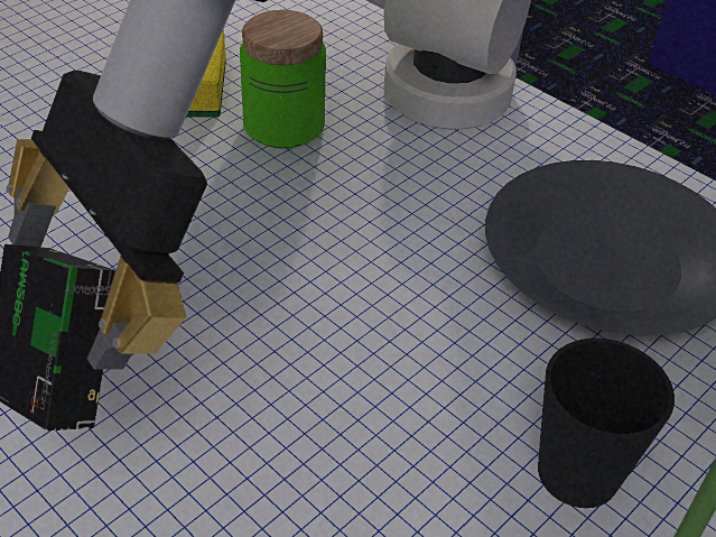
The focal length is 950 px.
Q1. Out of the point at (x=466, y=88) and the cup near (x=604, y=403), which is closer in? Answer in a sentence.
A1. From the camera's viewpoint, the closer of the point at (x=466, y=88) and the cup near (x=604, y=403) is the cup near (x=604, y=403).

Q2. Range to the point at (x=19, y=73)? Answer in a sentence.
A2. The photo places the point at (x=19, y=73) at a depth of 906 millimetres.

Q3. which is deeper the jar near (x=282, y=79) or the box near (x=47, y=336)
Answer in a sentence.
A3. As for the jar near (x=282, y=79) and the box near (x=47, y=336), the farther away is the jar.

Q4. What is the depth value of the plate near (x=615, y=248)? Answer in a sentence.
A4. The z-distance from the camera to the plate near (x=615, y=248) is 757 millimetres.

